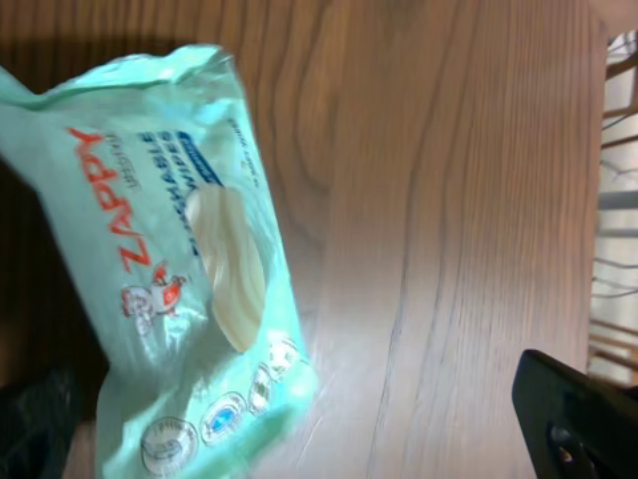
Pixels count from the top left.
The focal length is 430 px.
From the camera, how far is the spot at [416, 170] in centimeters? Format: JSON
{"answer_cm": 21.5}
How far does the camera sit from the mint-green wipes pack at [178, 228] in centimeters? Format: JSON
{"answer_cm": 10.2}
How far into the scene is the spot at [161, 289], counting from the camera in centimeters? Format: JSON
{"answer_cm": 9.8}
